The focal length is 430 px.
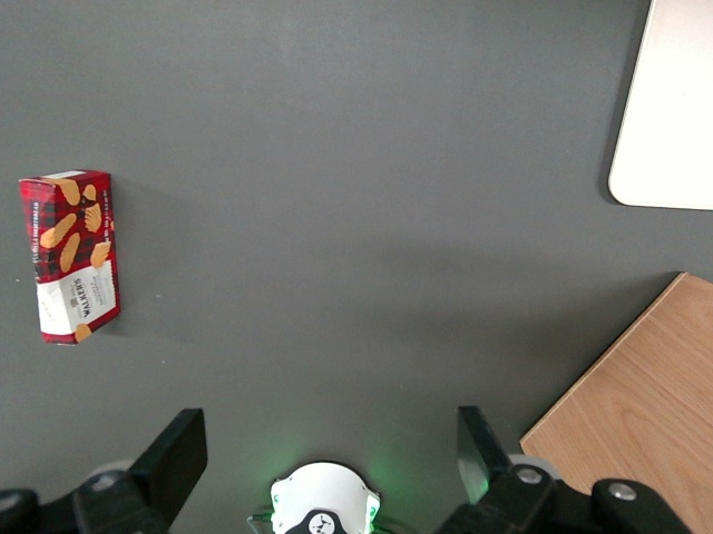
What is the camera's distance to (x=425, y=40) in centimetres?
51.0

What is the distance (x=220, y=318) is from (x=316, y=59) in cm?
38.5

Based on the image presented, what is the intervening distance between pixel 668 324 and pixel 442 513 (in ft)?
1.592

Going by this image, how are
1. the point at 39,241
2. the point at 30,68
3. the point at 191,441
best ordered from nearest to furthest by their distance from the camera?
the point at 191,441
the point at 39,241
the point at 30,68

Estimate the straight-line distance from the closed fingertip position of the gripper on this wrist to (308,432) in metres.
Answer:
0.592

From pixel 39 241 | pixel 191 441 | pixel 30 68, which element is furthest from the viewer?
pixel 30 68

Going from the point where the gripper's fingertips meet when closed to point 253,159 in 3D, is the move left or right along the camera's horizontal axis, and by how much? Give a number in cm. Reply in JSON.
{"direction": "left", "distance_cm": 12.7}

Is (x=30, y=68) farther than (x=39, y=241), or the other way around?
(x=30, y=68)

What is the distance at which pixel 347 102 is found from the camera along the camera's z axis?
53.7 cm

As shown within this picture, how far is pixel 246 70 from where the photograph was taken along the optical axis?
52.9cm

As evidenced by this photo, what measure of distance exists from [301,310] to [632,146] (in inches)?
19.20

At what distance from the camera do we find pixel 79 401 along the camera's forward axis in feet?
2.328

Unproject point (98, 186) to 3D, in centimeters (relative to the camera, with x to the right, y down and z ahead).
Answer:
(-34.2, -11.3, 56.2)

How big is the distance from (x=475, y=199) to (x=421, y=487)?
1.642 feet

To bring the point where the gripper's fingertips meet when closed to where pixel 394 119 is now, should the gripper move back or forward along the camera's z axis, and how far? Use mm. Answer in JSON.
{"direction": "forward", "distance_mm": 378}

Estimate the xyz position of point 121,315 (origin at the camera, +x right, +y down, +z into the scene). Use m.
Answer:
(-0.361, 0.065, 0.653)

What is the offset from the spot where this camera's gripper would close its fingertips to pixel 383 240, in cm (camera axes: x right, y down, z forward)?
(4.5, -9.6, 43.3)

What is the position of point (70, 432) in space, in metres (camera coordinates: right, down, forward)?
(-0.493, 0.272, 0.732)

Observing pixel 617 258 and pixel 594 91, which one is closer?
pixel 594 91

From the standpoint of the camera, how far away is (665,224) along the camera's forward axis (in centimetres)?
57.1

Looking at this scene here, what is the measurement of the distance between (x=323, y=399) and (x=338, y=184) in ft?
1.122

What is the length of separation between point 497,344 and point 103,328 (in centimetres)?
60.1

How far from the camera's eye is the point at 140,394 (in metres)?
0.699

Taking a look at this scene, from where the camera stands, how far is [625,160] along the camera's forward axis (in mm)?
542

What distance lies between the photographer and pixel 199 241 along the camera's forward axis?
1.992ft

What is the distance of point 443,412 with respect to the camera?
0.687 m
